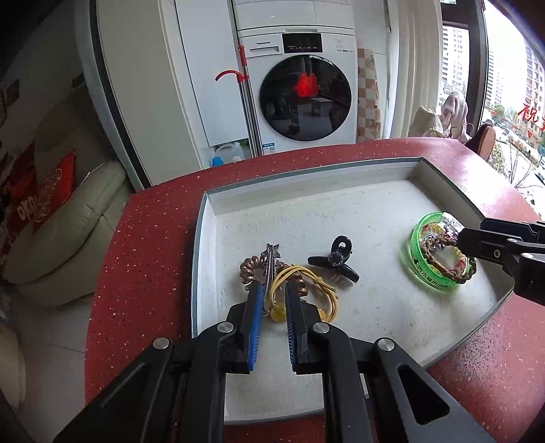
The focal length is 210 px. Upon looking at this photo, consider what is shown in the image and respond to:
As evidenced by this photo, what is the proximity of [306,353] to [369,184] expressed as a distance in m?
0.23

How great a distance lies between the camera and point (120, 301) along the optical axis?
17.5 centimetres

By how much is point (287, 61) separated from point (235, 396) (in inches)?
44.84

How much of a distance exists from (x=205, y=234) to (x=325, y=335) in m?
0.15

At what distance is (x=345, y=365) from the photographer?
0.06 metres

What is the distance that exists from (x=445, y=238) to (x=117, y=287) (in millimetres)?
350

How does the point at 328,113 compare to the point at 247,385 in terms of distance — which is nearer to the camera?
the point at 247,385

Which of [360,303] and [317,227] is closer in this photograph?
[360,303]

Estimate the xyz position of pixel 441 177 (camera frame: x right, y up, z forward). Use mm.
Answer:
(214, 71, 200)

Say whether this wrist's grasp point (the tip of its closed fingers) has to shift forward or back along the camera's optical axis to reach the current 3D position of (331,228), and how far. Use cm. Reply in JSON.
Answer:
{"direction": "forward", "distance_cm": 7.2}

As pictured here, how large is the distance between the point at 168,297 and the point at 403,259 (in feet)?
0.73

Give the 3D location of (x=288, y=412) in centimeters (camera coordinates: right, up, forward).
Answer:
(0.9, -11.8, 10.1)

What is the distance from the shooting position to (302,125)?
1027 mm

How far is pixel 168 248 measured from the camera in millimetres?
219

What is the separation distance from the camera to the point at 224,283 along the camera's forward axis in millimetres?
177

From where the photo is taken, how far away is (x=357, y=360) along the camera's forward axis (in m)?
0.06

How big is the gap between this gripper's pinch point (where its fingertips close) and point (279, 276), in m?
0.02

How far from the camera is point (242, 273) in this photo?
0.518 ft

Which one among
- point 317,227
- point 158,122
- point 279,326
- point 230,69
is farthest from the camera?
point 230,69

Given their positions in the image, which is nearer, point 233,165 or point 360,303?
point 360,303

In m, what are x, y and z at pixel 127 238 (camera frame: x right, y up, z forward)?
(-0.206, -0.008, 0.242)

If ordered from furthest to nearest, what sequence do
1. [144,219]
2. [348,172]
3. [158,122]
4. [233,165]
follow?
[158,122] > [233,165] > [144,219] > [348,172]

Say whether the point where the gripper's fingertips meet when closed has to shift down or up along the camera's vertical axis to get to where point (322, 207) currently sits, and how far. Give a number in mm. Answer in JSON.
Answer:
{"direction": "up", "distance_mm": 63}

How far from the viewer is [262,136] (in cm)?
103.8

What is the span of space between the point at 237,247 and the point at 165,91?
0.73 metres

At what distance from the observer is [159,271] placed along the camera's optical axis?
199 mm

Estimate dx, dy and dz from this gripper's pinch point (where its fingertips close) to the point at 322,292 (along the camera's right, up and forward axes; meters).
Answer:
(0.037, -0.011, 0.025)
